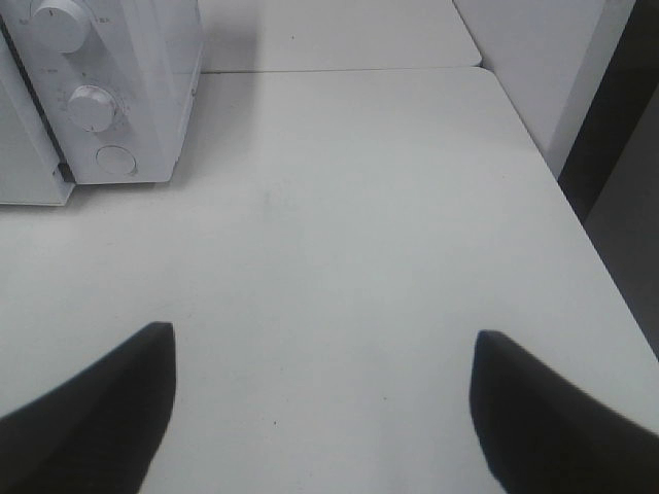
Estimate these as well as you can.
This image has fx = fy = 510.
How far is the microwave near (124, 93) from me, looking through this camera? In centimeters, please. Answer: 44.8 centimetres
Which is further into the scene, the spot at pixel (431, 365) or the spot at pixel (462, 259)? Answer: The spot at pixel (462, 259)
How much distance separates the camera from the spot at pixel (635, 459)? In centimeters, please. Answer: 7.1 centimetres
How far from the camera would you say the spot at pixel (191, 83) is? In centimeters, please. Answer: 62.1 centimetres
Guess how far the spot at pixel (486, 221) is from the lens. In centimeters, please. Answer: 49.9 centimetres
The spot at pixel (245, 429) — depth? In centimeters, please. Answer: 35.7 centimetres
